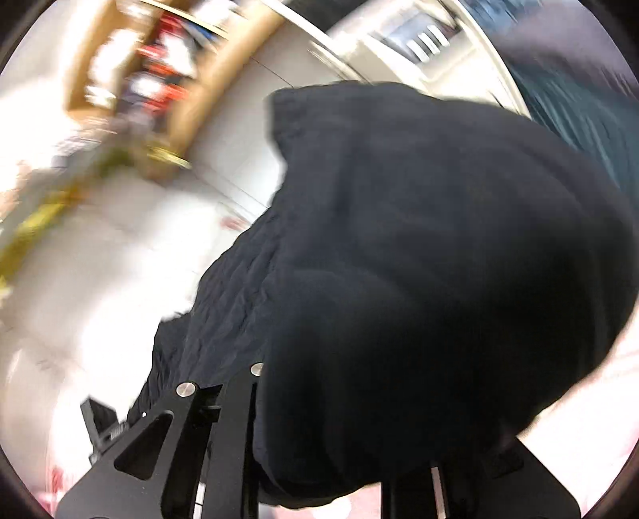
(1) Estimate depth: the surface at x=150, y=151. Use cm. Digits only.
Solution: 86.1
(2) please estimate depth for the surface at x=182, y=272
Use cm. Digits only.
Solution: 98.7
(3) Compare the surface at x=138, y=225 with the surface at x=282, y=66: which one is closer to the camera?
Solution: surface at x=282, y=66
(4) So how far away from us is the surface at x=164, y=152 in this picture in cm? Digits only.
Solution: 90.2
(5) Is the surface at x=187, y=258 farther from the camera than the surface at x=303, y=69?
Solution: Yes.
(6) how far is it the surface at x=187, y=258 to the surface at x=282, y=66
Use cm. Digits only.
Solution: 93.9
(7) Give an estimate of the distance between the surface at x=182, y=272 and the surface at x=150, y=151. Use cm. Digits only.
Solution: 59.2
